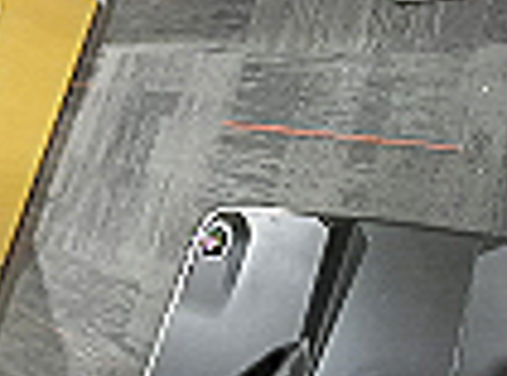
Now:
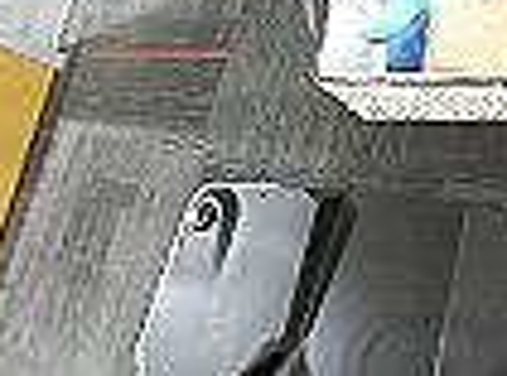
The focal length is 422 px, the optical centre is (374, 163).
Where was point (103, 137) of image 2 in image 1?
[146, 54]
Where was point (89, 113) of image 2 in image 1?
[132, 35]
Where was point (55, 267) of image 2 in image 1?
[98, 174]
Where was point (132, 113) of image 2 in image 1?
[174, 29]
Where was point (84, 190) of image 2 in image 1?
[127, 103]
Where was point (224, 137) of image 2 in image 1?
[264, 37]
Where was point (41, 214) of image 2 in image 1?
[84, 130]
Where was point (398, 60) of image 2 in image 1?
out of view
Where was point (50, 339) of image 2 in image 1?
[94, 238]
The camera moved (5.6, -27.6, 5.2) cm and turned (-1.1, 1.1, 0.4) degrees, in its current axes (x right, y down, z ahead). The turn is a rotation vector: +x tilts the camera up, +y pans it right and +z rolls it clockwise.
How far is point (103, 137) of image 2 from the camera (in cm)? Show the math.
In image 1: (146, 54)
Lens distortion: small
Corrected for the turn = (146, 54) rotated by (1.1, -1.1, -0.4) degrees = (133, 46)
Disparity in y = 46 - 137 = -91 px
Pixels from centre = 46 - 163 = -117 px
Depth = (focal length * move down - pixels from centre * move ahead) / disparity = (422 * (-27.6) - (-117) * 5.2) / (-91) = (-11647.2 - (-608.4)) / (-91) = -11038.8 / (-91) = 121.3 cm
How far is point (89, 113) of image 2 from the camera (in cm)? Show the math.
In image 1: (132, 35)
Lens distortion: small
Corrected for the turn = (132, 35) rotated by (1.1, -1.1, -0.4) degrees = (119, 26)
Disparity in y = 26 - 113 = -87 px
Pixels from centre = 26 - 163 = -137 px
Depth = (focal length * move down - pixels from centre * move ahead) / disparity = (422 * (-27.6) - (-137) * 5.2) / (-87) = (-11647.2 - (-712.4)) / (-87) = -10934.8 / (-87) = 125.7 cm
